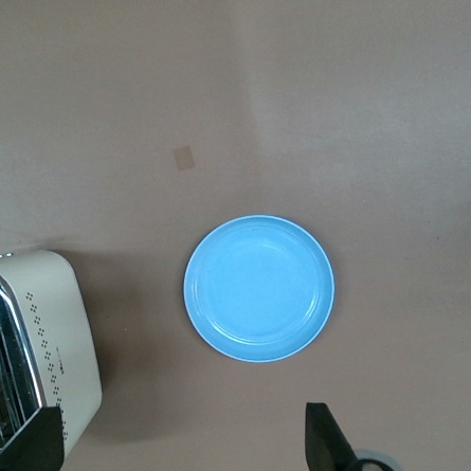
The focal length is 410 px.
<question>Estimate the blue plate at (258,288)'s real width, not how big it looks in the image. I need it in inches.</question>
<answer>7.9 in.</answer>
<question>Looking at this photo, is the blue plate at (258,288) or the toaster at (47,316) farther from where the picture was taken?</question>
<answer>The blue plate.</answer>
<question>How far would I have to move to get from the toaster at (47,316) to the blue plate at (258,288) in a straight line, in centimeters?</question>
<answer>26.9 cm.</answer>
